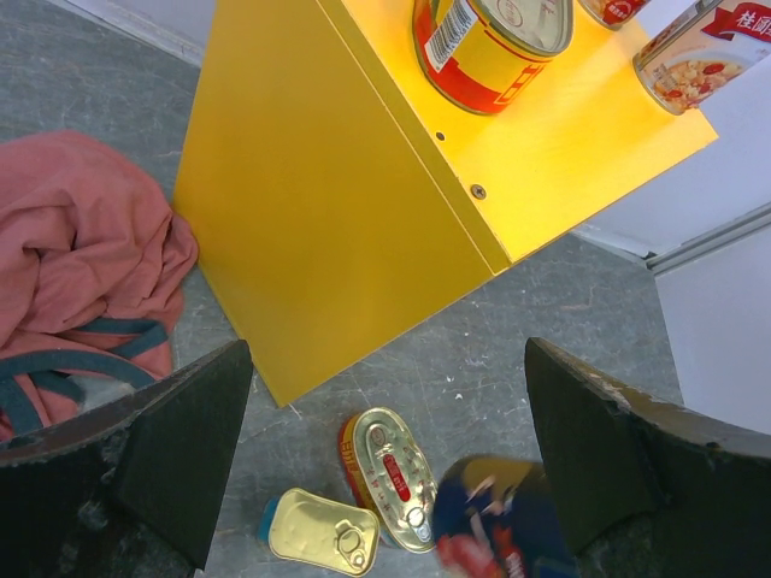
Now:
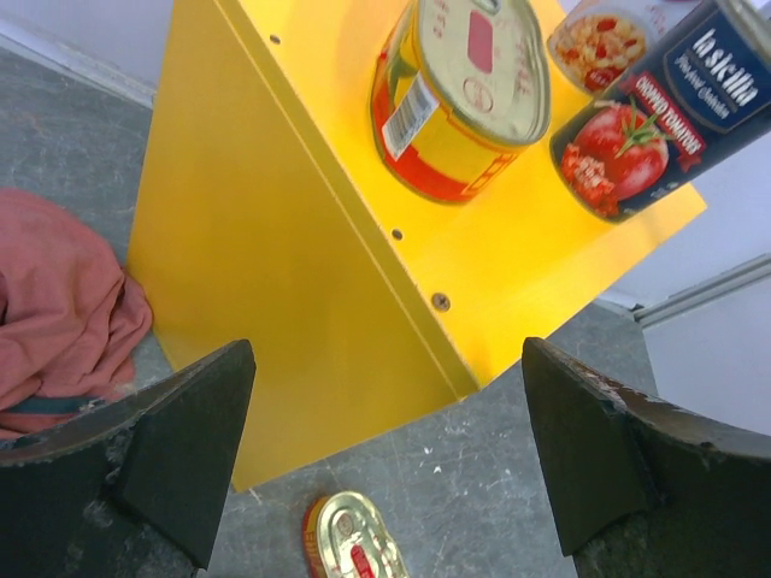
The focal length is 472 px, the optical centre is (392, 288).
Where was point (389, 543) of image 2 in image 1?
[418, 454]
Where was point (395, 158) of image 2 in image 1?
[437, 70]
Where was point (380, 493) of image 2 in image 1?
[406, 414]
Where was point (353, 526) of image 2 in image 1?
[385, 438]
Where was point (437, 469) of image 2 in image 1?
[459, 395]
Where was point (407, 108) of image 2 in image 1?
[449, 24]
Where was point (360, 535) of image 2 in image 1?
[391, 446]
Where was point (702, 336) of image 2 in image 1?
[713, 281]
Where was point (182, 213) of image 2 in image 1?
[233, 143]
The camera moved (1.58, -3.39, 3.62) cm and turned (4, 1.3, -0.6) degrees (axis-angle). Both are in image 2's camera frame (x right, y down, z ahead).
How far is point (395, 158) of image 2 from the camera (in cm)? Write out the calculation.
Same point in image 1: (437, 70)
Lens distortion: small
Without the rotation = (437, 70) rotated by (-4, -1.3, 0.6) degrees = (427, 110)
Disparity in y = 110 - 158 = -48 px
Pixels from centre = 110 - 288 = -178 px
Depth = (focal length · move down - pixels from centre · move ahead) / disparity = (472 · (-3.39) - (-178) · 3.62) / (-48) = (-1600.08 - (-644.36)) / (-48) = -955.72 / (-48) = 19.9 cm
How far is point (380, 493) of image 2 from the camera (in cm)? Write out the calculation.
Same point in image 1: (406, 414)
Lens distortion: small
Without the rotation = (406, 414) rotated by (-4, -1.3, 0.6) degrees = (394, 450)
Disparity in y = 450 - 493 = -43 px
Pixels from centre = 450 - 288 = 162 px
Depth = (focal length · move down - pixels from centre · move ahead) / disparity = (472 · (-3.39) - 162 · 3.62) / (-43) = (-1600.08 - 586.44) / (-43) = -2186.52 / (-43) = 50.8 cm
